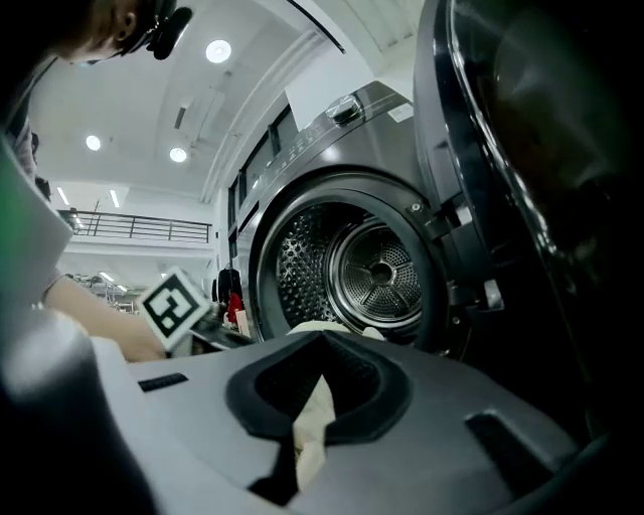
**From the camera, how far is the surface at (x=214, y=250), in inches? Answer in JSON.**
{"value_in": 164.4}

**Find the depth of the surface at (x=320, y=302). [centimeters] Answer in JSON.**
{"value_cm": 67.0}

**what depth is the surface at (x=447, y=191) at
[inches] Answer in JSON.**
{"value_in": 3.7}

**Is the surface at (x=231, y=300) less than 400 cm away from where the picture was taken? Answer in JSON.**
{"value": true}

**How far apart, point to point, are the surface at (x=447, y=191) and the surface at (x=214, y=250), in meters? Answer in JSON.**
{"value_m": 5.343}

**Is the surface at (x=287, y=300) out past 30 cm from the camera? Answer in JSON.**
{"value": true}

